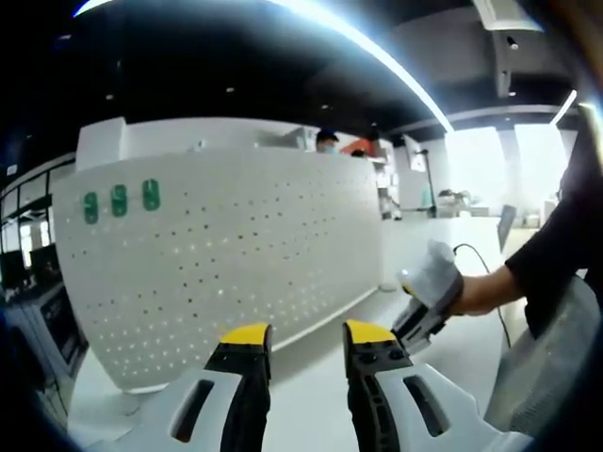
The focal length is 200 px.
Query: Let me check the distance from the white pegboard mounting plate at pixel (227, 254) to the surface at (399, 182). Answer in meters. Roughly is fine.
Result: 5.35
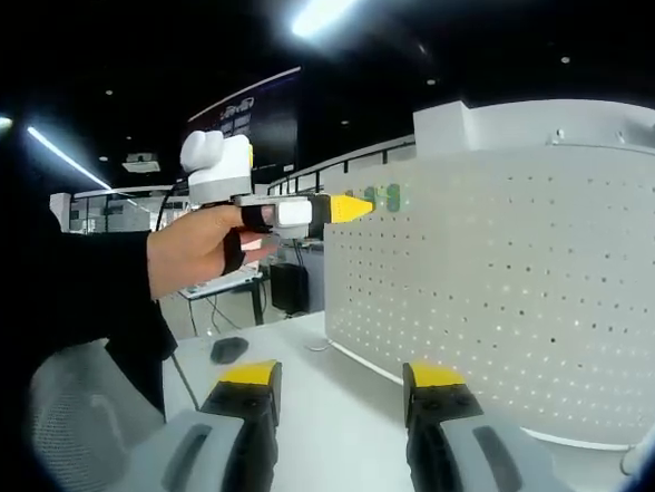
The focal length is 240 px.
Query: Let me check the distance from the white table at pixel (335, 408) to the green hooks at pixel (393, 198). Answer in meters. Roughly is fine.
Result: 0.34
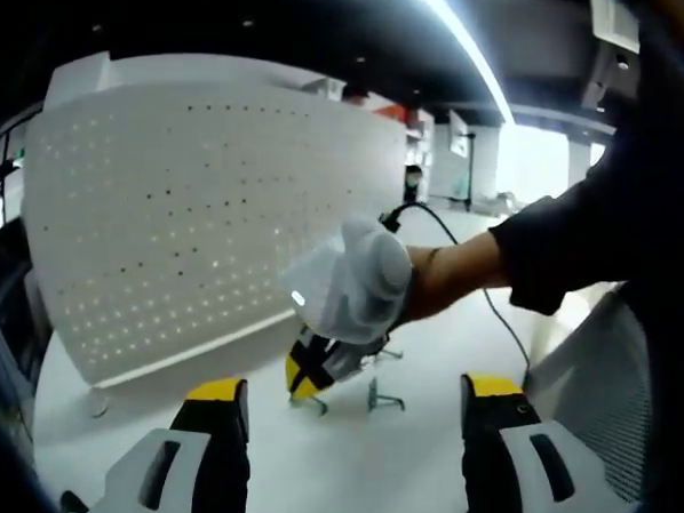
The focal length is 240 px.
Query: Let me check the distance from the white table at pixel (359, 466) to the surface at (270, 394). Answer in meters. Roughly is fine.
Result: 0.14
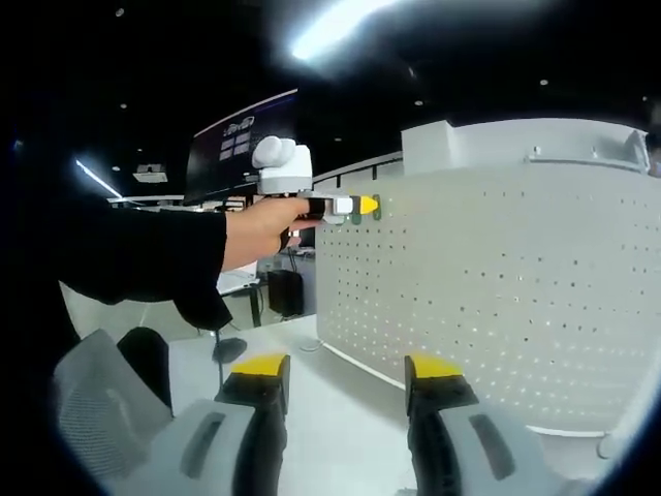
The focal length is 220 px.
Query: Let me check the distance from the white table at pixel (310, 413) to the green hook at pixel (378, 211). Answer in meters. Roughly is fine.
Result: 0.36
